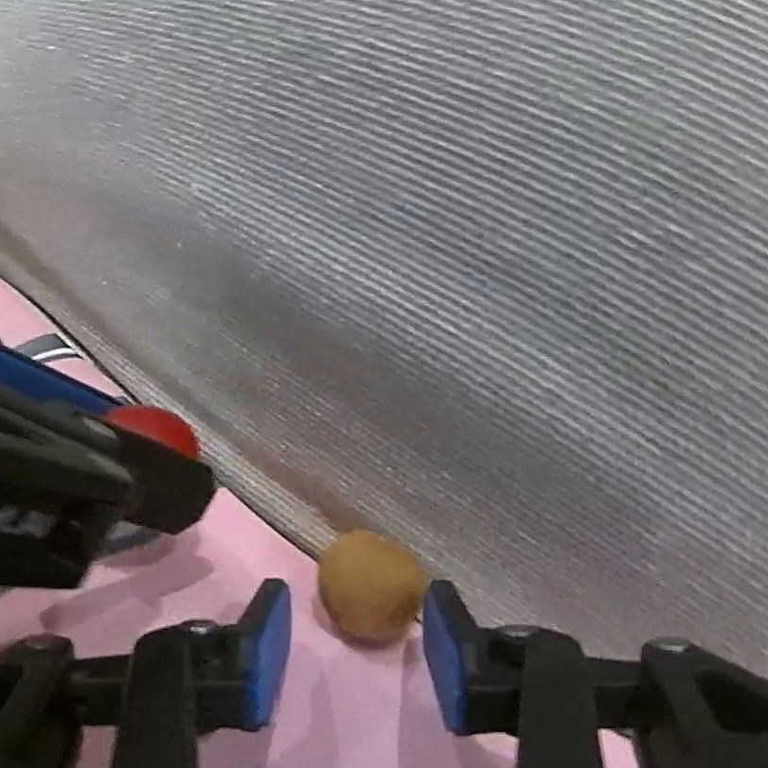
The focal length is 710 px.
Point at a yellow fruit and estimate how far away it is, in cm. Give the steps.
Position in the image: (372, 584)
Edge pixels: (352, 637), (385, 538)
Apparent size = sqrt((385 - 352)^2 + (637 - 538)^2) = 104 px
Real size: about 2.4 cm
Distance = focal length * real size / apparent size = 710 * 2.4 / 104 = 16.4 cm
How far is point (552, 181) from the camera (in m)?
0.121
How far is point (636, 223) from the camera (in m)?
0.114
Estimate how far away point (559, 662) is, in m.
0.091
